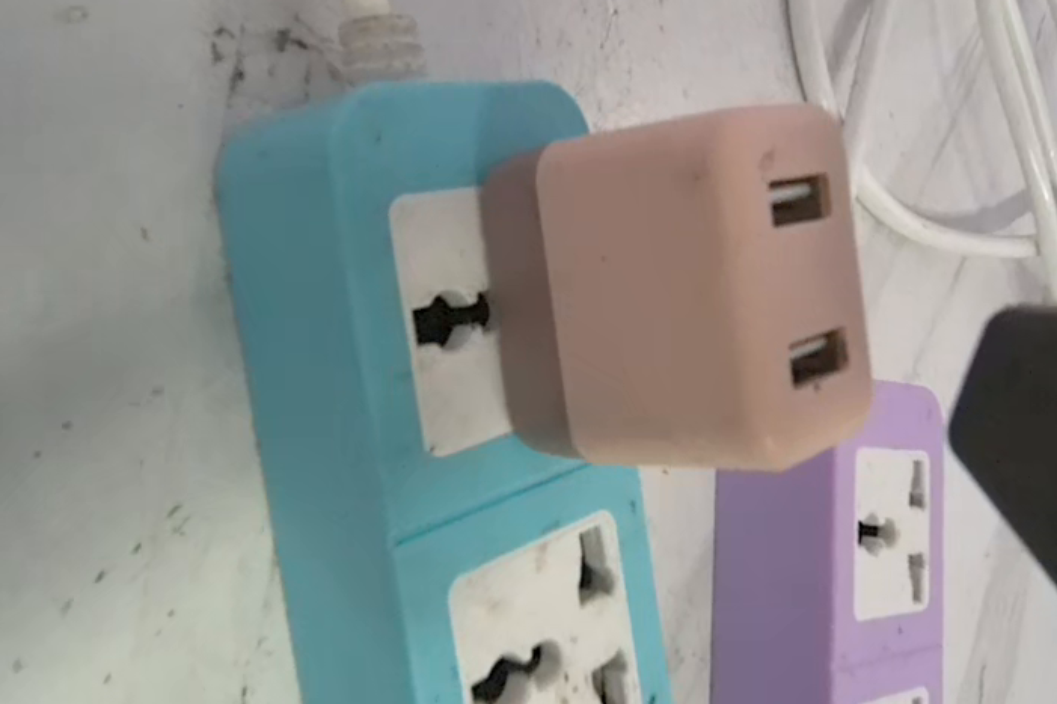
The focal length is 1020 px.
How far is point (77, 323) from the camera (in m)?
0.14
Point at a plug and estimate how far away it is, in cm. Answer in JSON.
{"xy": [680, 296], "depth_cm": 12.2}
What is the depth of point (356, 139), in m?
0.13
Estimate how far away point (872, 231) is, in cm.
29.0
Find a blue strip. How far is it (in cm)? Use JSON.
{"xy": [477, 655], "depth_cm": 14.3}
